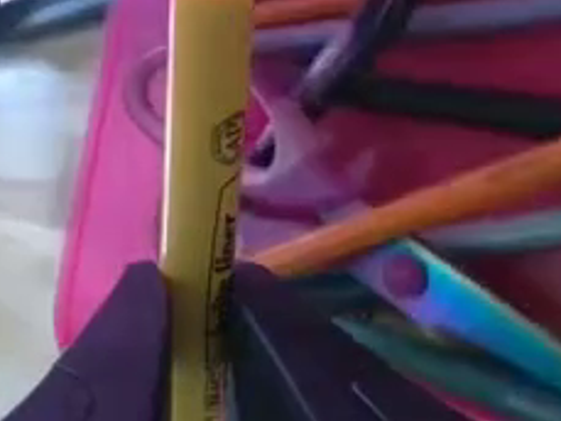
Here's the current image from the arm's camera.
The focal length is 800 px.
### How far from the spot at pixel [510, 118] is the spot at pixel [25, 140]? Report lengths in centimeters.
28.2cm.

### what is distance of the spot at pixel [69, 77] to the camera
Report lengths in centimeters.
37.8cm.

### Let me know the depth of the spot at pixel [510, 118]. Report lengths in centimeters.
19.1cm.

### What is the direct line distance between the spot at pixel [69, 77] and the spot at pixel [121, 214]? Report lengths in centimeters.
13.8cm.

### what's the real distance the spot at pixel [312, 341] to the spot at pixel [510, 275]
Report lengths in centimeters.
11.5cm.

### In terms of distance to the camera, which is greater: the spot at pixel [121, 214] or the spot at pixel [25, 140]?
The spot at pixel [25, 140].

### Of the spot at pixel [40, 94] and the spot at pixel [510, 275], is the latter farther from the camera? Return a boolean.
False

